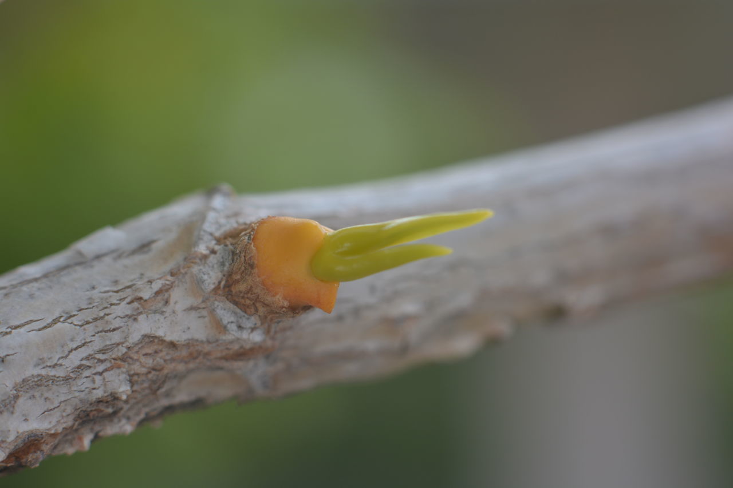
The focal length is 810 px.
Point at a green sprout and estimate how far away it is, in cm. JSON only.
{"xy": [385, 244], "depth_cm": 5.1}
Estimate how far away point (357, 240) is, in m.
0.051
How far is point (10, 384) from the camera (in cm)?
5.2
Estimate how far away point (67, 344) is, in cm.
5.4
